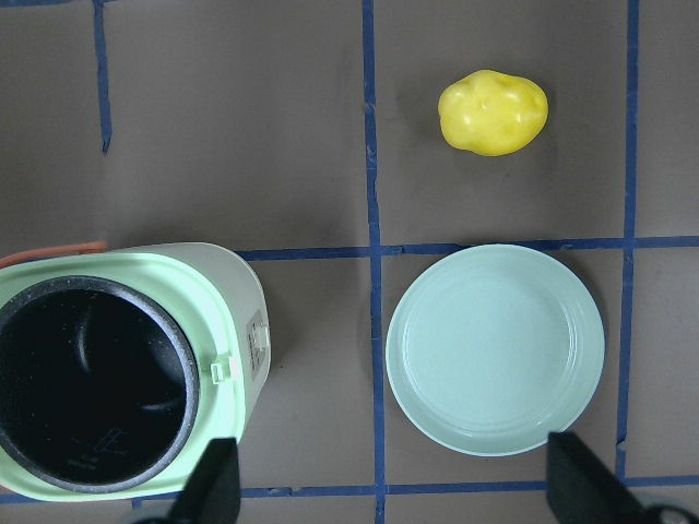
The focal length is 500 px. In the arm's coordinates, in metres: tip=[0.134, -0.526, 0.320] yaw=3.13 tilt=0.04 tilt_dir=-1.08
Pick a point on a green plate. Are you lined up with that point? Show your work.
Green plate: at (496, 341)
Going straight down, the gripper lands at: (372, 302)
Error right in the picture ≈ 0.117 m
Error up in the picture ≈ -0.039 m
Picture right, in the arm's axes = (cos(yaw), sin(yaw)) = (cos(3.13), sin(3.13)) = (-1.000, 0.012)
Picture up, in the arm's axes = (-sin(yaw), cos(yaw)) = (-0.012, -1.000)
Move = error right × picture right + error up × picture up = 0.117 × (-1.000, 0.012) + (-0.039) × (-0.012, -1.000) = (-0.117, 0.040) m
New position = tip + move = (0.134, -0.526) + (-0.117, 0.040) = (0.017, -0.486) m
Length of the move = √((-0.117)² + 0.040²) = 0.124 m
Lined up (within 0.02 m)? 0.124 ≥ 0.02, so no
